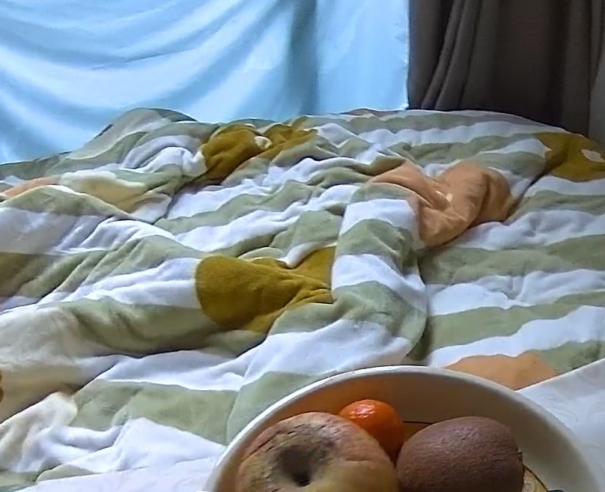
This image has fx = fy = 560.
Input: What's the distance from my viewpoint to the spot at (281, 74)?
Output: Approximately 138.7cm.
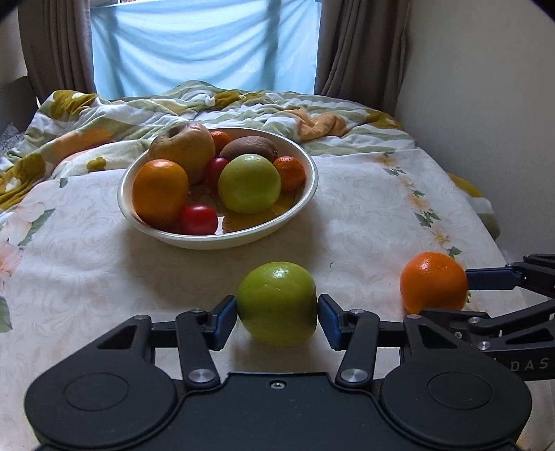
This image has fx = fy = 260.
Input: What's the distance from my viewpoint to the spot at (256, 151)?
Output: Approximately 24.6cm.
